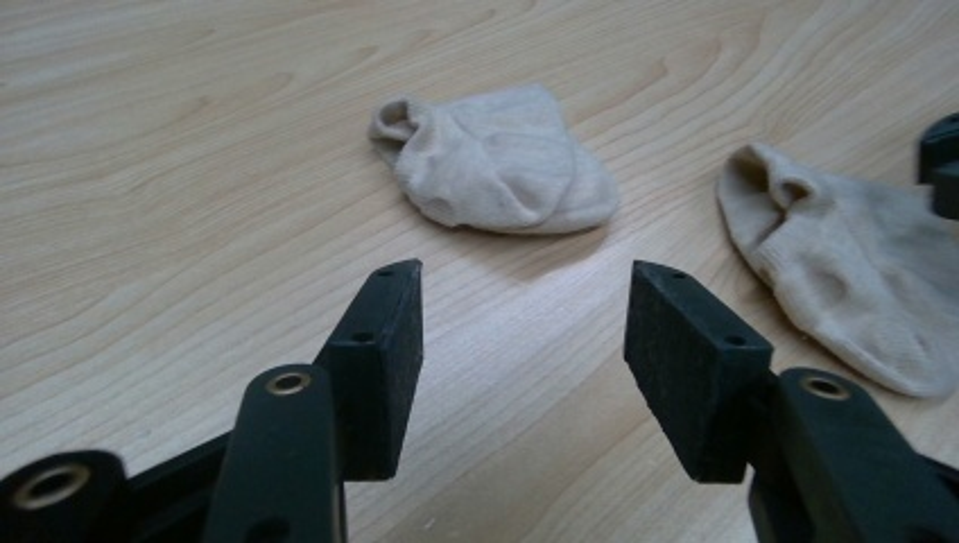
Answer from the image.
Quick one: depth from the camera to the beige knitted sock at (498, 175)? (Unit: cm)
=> 17.7 centimeters
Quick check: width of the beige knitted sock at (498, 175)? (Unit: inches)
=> 3.5 inches
